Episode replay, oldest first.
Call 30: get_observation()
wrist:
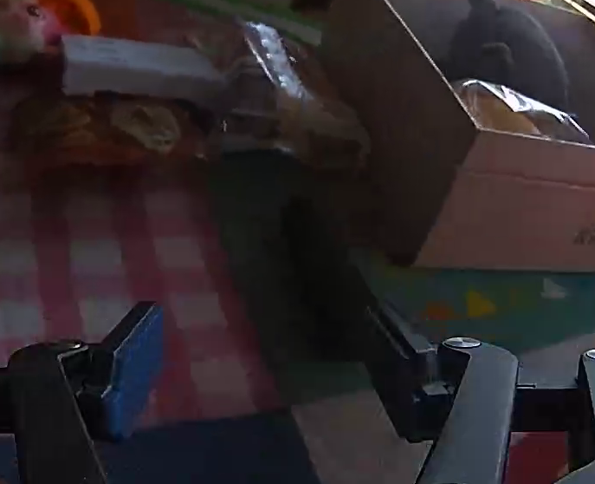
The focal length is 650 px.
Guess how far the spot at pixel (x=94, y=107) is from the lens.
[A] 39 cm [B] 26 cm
B
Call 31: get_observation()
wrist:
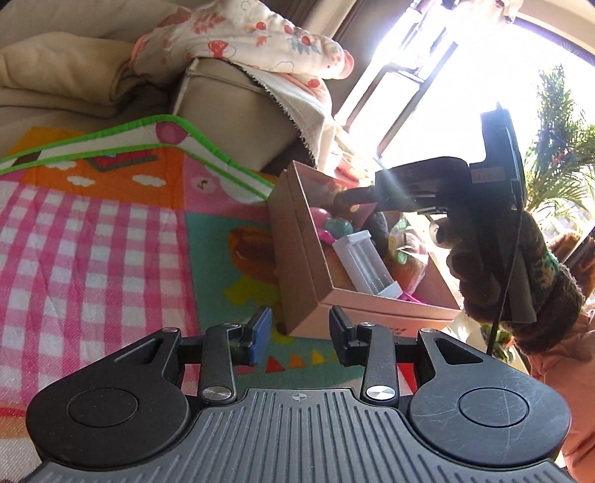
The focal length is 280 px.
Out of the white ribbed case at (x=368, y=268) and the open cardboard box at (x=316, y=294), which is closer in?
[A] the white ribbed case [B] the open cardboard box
B
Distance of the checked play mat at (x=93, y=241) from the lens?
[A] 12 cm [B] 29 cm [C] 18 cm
C
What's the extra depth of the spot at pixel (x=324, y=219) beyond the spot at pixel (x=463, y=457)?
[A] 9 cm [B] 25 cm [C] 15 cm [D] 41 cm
B
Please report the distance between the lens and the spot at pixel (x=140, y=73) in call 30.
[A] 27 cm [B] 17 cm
A
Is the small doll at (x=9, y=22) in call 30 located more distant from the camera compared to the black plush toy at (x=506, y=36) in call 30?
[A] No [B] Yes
A
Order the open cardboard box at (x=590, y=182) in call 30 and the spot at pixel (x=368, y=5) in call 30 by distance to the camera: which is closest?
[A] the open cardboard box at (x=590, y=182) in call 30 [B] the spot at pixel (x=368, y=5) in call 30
A
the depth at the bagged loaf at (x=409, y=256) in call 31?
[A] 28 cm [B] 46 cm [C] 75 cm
A
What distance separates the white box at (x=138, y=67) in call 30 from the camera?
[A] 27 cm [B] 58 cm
A
